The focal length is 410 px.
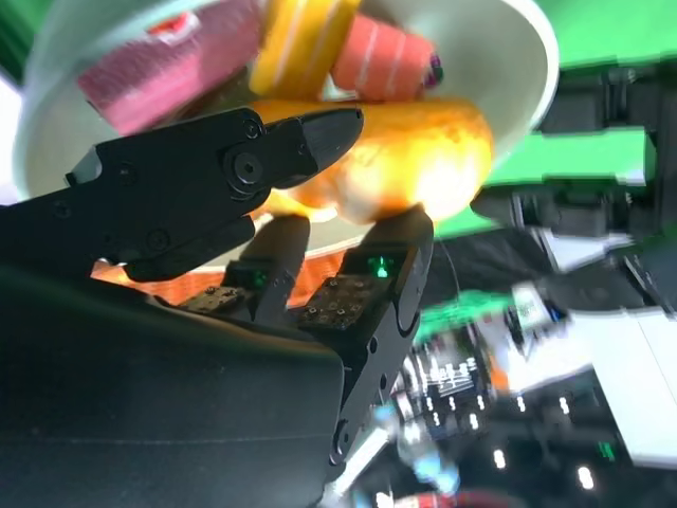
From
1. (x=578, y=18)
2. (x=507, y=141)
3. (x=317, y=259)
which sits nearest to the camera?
(x=507, y=141)

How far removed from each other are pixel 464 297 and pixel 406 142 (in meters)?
0.871

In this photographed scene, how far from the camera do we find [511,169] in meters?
0.488

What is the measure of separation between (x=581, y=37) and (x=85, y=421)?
34.9 centimetres

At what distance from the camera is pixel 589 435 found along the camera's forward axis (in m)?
4.436

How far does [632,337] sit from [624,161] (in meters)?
1.803

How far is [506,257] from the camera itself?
1005 millimetres

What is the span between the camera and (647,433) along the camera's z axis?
2.008 metres

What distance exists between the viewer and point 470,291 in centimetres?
97.4

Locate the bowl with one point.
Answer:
[518, 65]

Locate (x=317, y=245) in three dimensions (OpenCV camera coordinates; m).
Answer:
(-0.017, -0.005, 0.252)

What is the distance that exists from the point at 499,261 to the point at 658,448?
1777 millimetres

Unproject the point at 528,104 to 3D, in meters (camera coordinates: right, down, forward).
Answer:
(0.085, -0.069, 0.188)

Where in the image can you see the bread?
(444, 148)

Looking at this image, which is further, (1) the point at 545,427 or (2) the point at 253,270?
(1) the point at 545,427

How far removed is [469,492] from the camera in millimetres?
4369

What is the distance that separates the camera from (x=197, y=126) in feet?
0.253

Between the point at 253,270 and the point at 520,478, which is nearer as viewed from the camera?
the point at 253,270

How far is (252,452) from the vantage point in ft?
0.217
